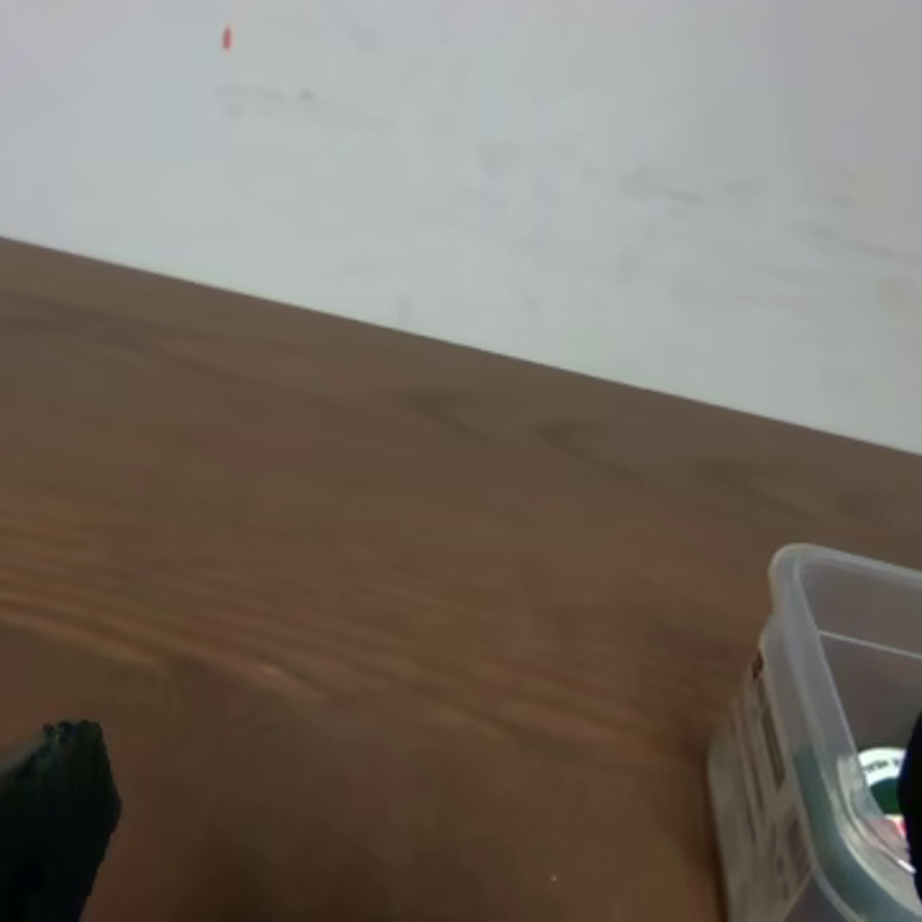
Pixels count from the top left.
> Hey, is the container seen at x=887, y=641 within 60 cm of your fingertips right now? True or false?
True
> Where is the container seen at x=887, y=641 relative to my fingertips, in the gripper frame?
14.6 cm right, 11.8 cm down, 17.2 cm forward
